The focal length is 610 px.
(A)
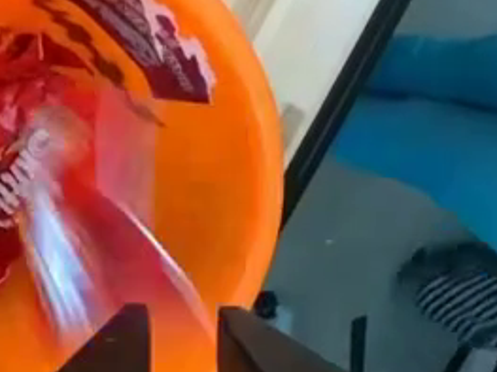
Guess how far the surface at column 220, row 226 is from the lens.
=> 8.5 inches
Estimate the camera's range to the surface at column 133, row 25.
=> 7.5 inches
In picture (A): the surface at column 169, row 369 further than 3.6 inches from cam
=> yes
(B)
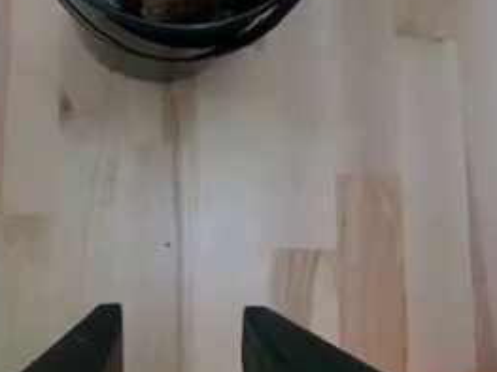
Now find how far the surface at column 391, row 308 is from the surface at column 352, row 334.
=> 1.2 inches
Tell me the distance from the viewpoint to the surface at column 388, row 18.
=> 17.2 inches
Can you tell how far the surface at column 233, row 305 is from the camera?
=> 14.8 inches
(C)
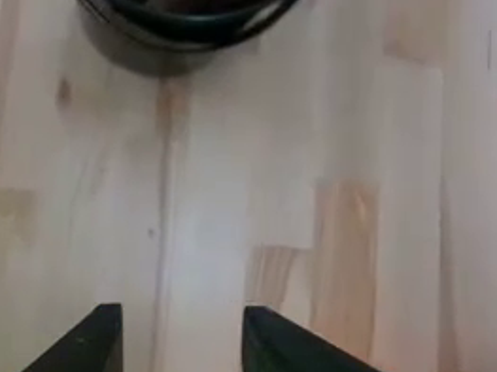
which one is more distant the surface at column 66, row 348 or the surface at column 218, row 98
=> the surface at column 218, row 98
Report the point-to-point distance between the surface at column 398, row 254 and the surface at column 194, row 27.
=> 8.5 inches
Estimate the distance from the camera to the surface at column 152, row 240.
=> 15.1 inches
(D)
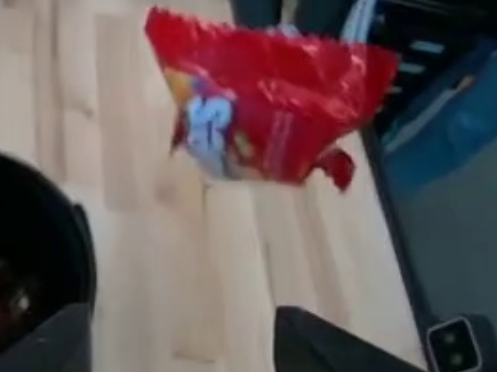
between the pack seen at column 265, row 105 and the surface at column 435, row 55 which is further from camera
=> the surface at column 435, row 55
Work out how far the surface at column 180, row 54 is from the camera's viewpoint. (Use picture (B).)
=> 11.8 inches
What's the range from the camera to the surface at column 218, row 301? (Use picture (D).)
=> 19.1 inches
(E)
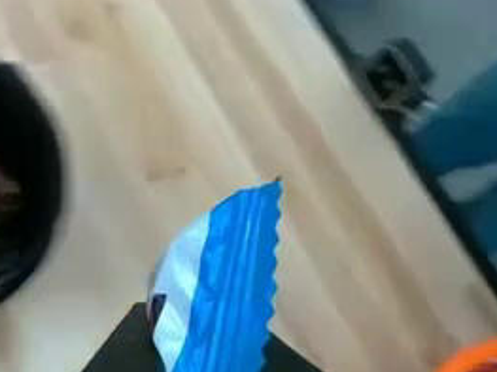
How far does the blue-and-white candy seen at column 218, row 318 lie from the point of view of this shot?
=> 3.0 inches
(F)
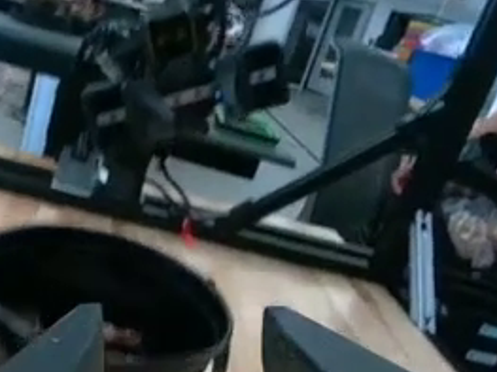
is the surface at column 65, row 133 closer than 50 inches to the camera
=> yes
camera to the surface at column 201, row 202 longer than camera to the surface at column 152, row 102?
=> yes
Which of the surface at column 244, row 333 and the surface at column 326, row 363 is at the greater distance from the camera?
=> the surface at column 244, row 333
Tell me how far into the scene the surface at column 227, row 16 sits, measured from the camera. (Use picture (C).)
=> 11.7 inches
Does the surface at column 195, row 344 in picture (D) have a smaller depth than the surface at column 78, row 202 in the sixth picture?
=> yes
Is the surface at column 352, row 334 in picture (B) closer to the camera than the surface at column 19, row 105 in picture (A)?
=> no
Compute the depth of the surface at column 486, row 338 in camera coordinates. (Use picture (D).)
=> 20.4 inches
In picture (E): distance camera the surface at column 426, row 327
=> 20.1 inches
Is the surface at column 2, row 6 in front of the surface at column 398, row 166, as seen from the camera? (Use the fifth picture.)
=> yes
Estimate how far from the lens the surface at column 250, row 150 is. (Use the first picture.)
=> 7.8 inches
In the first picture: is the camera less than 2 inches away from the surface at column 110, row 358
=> no
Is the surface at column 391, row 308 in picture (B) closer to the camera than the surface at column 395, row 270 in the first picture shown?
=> yes
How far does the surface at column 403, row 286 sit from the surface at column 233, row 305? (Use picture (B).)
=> 4.3 inches
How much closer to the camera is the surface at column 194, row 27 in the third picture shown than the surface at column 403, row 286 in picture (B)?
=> 4.2 inches
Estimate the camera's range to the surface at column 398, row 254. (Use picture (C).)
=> 16.9 inches
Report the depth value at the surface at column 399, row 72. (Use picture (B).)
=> 17.0 inches
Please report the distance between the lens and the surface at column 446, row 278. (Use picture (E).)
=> 21.2 inches
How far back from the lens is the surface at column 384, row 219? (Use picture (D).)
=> 24.3 inches
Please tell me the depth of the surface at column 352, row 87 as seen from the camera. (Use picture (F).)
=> 61.0 inches
